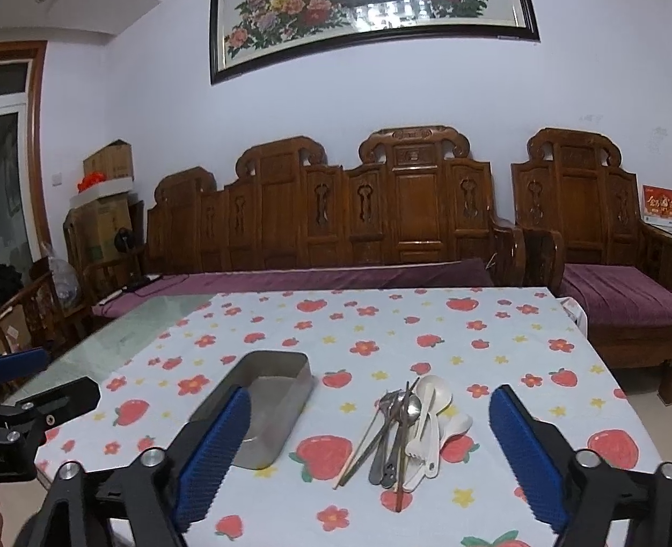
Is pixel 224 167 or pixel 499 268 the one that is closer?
pixel 499 268

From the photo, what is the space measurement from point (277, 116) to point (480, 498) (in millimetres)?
1818

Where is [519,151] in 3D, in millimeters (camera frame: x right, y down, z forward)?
(848, -603, 1323)

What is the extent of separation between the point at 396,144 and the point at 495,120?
1.623 feet

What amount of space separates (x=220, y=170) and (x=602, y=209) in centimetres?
206.7

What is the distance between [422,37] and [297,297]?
4.590 ft

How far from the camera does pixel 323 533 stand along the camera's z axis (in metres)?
0.264

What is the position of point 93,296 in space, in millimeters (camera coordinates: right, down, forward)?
(-1497, 102, 1623)

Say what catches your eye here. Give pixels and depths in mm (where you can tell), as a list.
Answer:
- matching armchair [608,261]: 1173 mm
- empty grey metal tin [271,408]
- carved wooden bench [350,229]: 1591 mm

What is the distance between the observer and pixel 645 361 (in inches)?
28.62

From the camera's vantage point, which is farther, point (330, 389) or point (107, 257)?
point (107, 257)

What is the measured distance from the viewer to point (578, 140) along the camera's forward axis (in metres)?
1.172

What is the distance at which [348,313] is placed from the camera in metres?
0.791

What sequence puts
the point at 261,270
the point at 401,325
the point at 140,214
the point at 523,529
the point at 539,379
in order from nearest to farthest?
the point at 523,529 < the point at 539,379 < the point at 401,325 < the point at 261,270 < the point at 140,214

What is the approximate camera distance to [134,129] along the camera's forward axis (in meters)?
1.961

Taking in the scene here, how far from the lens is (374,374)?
537mm

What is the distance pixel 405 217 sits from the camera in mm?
1505

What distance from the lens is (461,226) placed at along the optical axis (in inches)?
55.92
